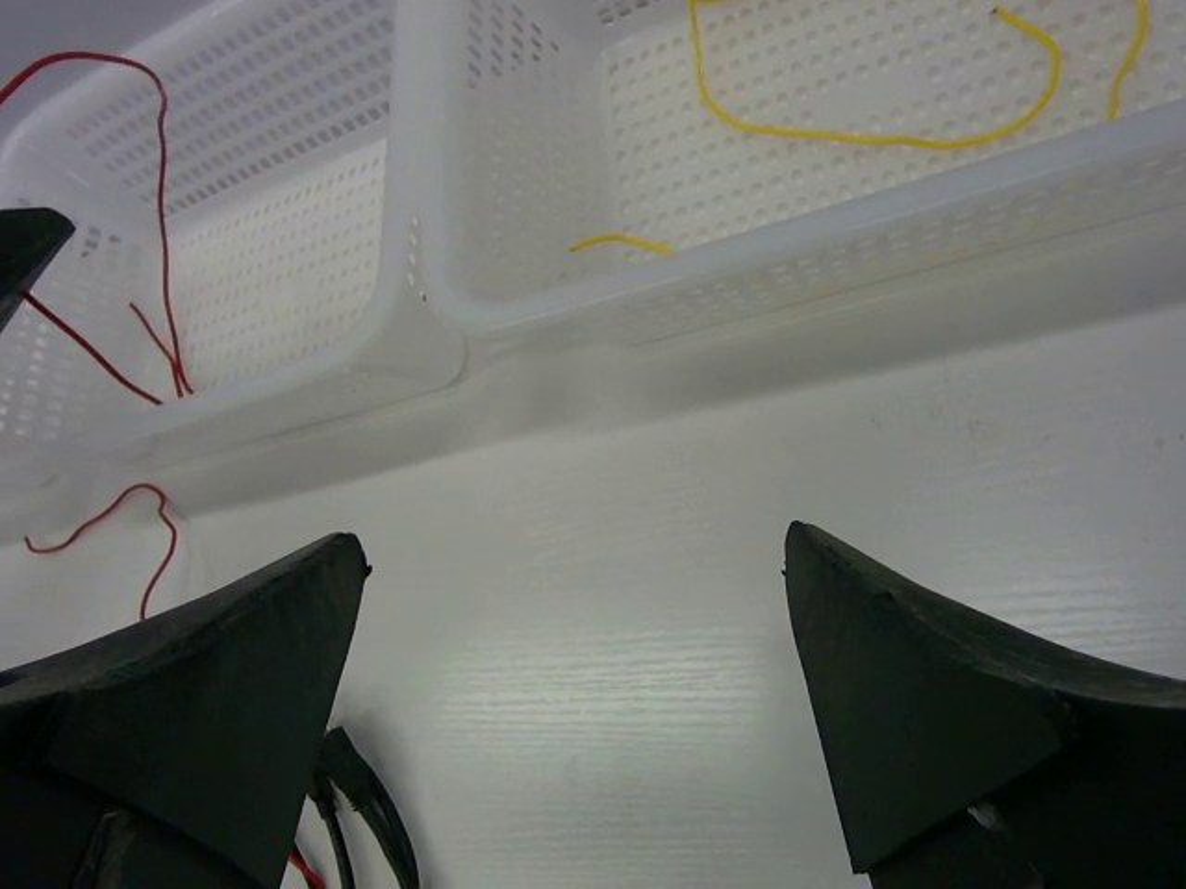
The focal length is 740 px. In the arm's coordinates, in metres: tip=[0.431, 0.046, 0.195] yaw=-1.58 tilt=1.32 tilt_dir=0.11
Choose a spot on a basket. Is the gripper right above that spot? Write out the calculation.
Basket: at (575, 130)
Where the gripper would land: (764, 650)
Offset right in the picture ≈ -0.061 m
Offset up in the picture ≈ 0.260 m
Picture right, in the arm's axes = (cos(yaw), sin(yaw)) = (cos(-1.58), sin(-1.58)) = (-0.009, -1.000)
Picture up, in the arm's axes = (-sin(yaw), cos(yaw)) = (1.000, -0.009)
Move = offset right * picture right + offset up * picture up = -0.061 * (-0.009, -1.000) + 0.260 * (1.000, -0.009) = (0.261, 0.059) m
New position = tip + move = (0.431, 0.046) + (0.261, 0.059) = (0.692, 0.105) m
Length of the move = sqrt(0.261^2 + 0.059^2) = 0.268 m
Lined up (within 0.02 m)? 0.268 >= 0.02, so no
